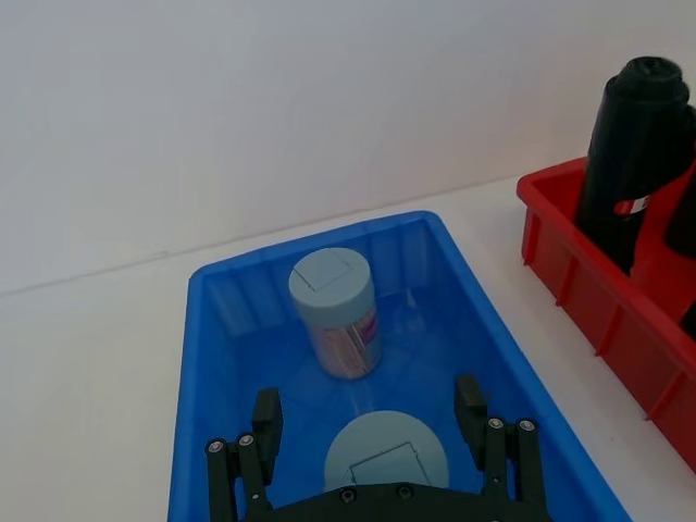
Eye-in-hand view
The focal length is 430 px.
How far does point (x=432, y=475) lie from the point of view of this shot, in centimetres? 15 cm
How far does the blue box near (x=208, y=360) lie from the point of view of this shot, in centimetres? 25 cm
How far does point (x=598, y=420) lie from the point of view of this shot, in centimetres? 25 cm
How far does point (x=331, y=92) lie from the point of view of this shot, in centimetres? 35 cm
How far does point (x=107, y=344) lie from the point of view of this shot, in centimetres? 35 cm
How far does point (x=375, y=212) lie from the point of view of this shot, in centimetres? 43 cm
